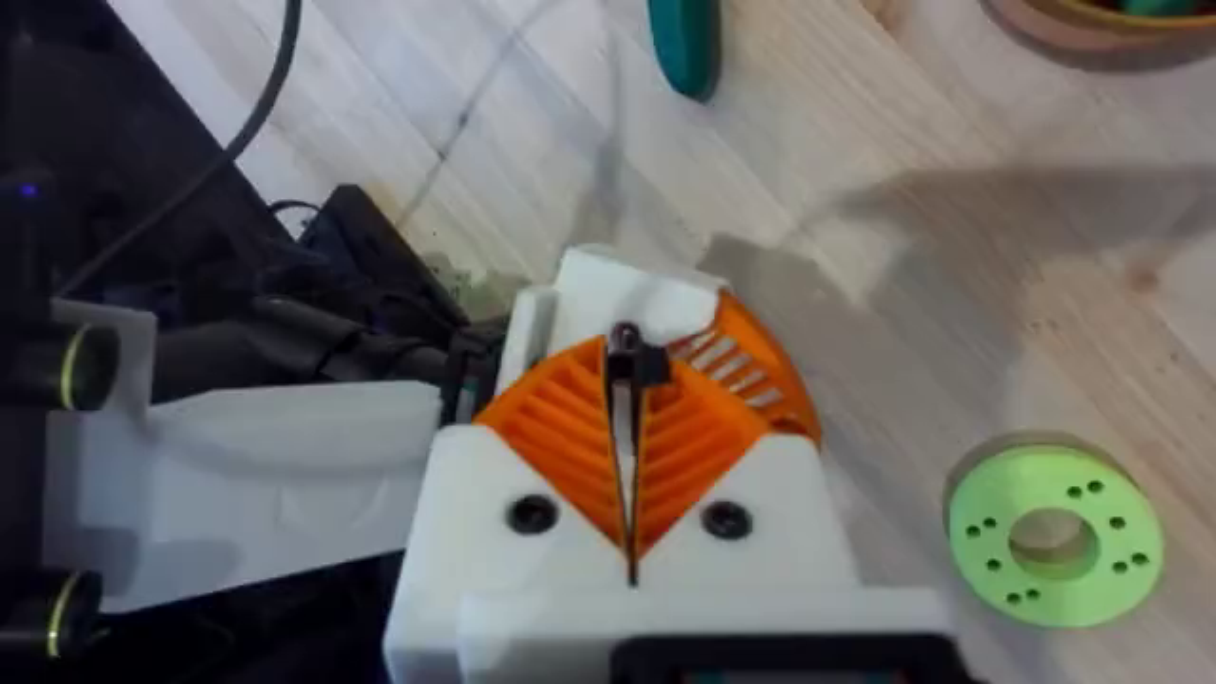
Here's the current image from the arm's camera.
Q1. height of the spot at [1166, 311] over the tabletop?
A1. 0 cm

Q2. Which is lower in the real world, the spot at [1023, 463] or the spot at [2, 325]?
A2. the spot at [1023, 463]

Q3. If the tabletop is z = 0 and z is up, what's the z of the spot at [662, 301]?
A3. 18 cm

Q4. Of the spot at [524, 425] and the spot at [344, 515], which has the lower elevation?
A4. the spot at [344, 515]

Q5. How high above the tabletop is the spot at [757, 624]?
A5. 30 cm

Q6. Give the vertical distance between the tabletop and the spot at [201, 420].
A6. 26 cm

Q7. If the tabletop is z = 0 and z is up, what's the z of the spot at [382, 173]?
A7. 0 cm

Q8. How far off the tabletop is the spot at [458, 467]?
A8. 29 cm

